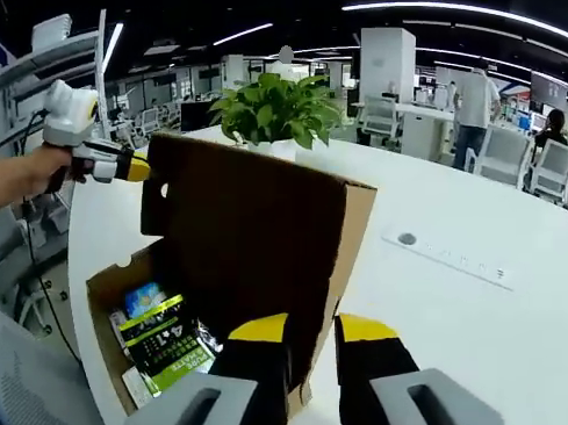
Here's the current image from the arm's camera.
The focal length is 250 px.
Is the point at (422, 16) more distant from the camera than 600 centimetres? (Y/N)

N

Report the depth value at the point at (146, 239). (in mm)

512 millimetres

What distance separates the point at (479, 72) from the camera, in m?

1.516 metres

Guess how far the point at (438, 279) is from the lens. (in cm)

34.3 centimetres

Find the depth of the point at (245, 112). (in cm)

63.6 centimetres

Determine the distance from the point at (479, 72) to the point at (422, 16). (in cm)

303.6 centimetres

